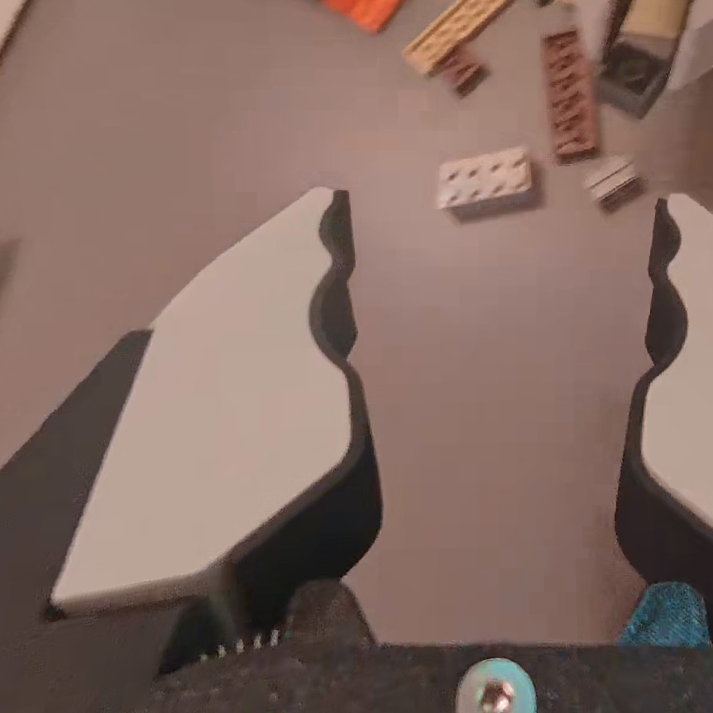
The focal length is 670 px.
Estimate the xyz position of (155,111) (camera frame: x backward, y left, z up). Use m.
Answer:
(-0.316, 0.087, 0.113)

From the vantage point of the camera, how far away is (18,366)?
331mm

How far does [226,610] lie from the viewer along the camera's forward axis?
2.78 inches

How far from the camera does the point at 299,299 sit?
3.89 inches

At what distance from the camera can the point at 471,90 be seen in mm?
236

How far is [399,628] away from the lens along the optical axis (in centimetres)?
22.7

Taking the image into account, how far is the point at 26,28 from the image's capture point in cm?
37.2

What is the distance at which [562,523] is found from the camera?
0.667 feet

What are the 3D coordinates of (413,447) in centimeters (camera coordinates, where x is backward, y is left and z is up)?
(-23.2, -2.2, -2.9)

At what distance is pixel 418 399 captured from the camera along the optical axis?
0.23m

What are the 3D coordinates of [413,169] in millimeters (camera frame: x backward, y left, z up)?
(-245, -23, 70)

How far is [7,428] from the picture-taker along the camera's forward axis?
0.33 meters
